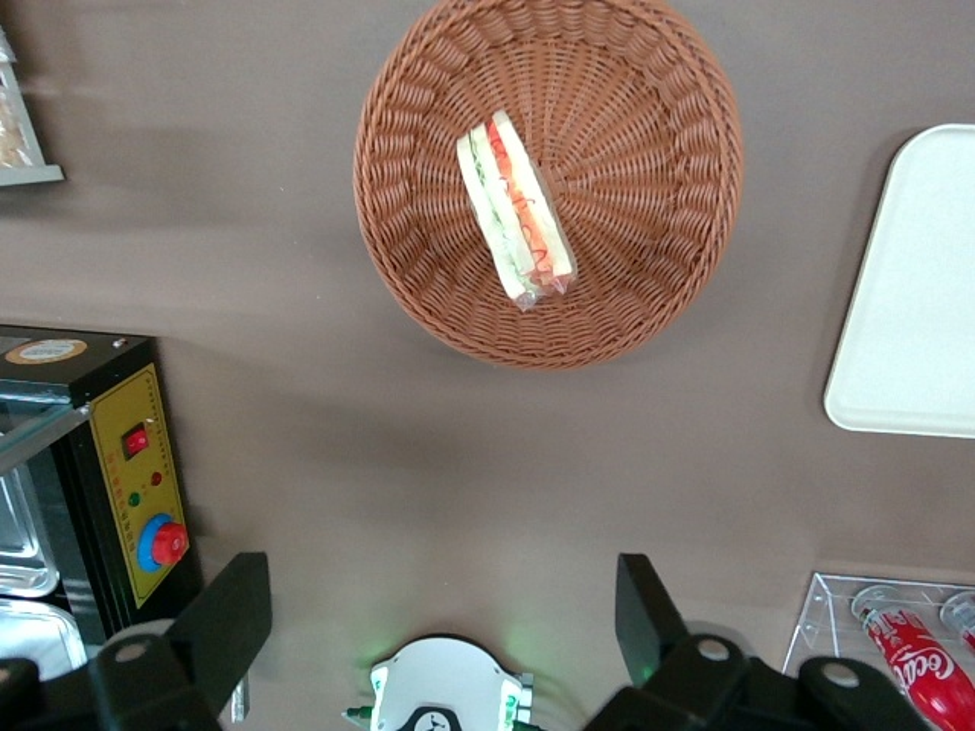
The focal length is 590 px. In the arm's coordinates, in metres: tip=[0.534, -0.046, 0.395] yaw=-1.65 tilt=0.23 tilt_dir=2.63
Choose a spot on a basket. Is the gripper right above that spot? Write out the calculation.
Basket: pixel (655, 229)
Going straight down, the gripper lands at: (518, 270)
Error right in the picture ≈ 0.116 m
Error up in the picture ≈ 0.036 m
Picture right, in the arm's axes = (cos(yaw), sin(yaw)) = (cos(-1.65), sin(-1.65)) = (-0.079, -0.997)
Picture up, in the arm's axes = (-sin(yaw), cos(yaw)) = (0.997, -0.079)
Move = error right × picture right + error up × picture up = 0.116 × (-0.079, -0.997) + 0.036 × (0.997, -0.079) = (0.027, -0.118) m
Goal = tip + move = (0.534, -0.046) + (0.027, -0.118) = (0.561, -0.164) m
Length of the move = √(0.027² + (-0.118)²) = 0.121 m
Lined up (within 0.02 m)? 0.121 ≥ 0.02, so no
